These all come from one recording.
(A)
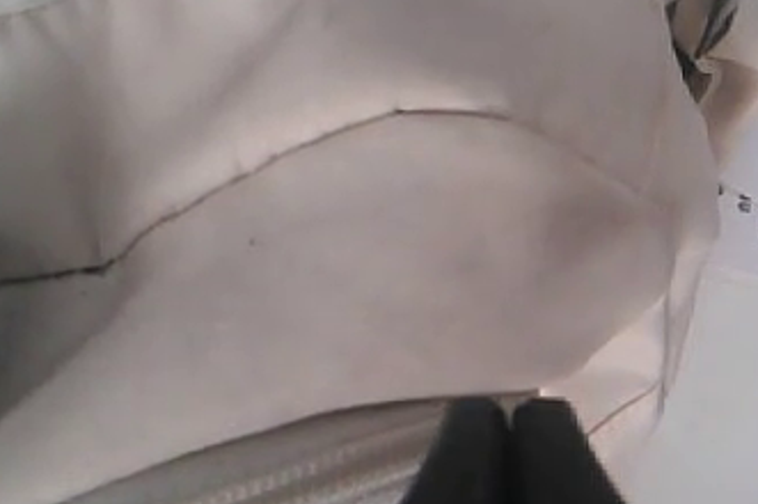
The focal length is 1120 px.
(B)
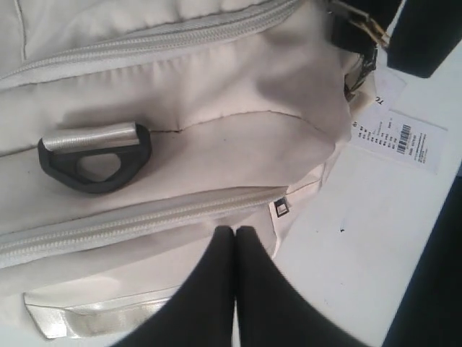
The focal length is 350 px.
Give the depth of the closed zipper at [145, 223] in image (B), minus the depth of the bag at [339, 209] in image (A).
4.1 cm.
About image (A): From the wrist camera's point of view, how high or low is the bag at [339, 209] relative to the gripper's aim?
Up 2.2 cm.
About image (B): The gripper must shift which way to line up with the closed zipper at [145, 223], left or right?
Left.
